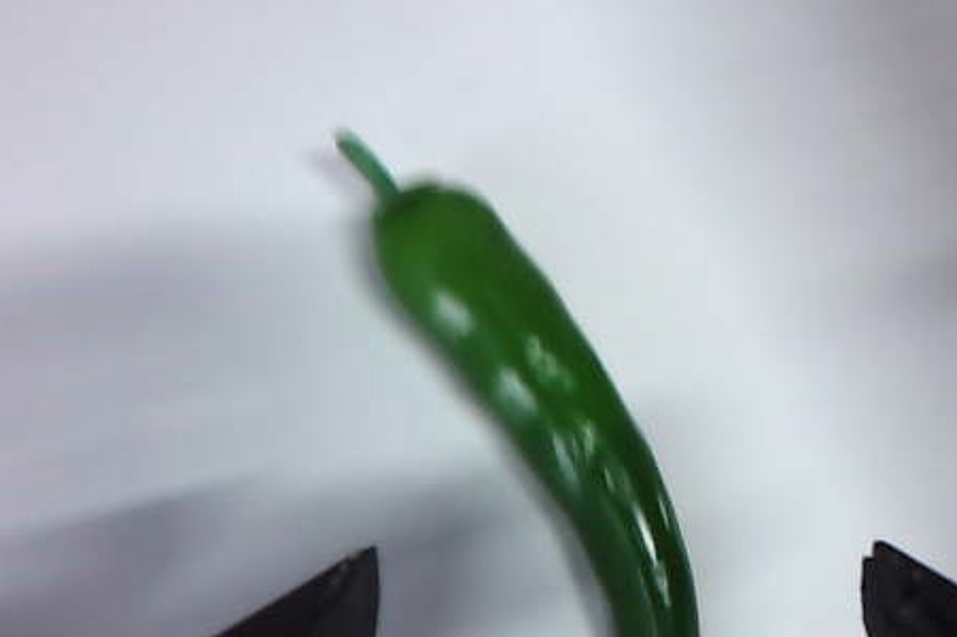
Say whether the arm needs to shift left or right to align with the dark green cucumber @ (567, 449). Left
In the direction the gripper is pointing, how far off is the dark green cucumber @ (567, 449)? 82 mm
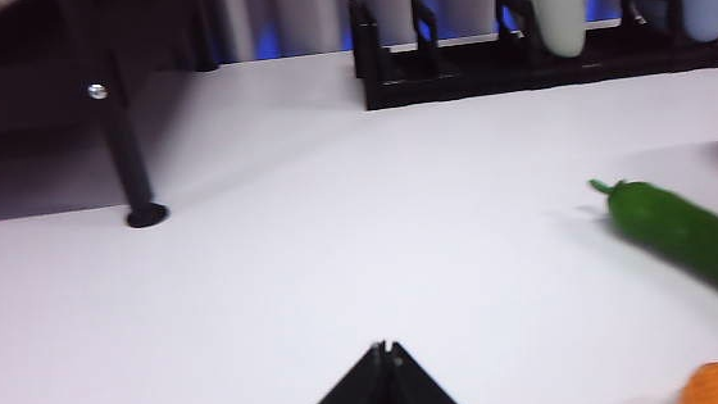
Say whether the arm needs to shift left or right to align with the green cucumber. Right
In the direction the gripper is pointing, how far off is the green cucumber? 167 mm
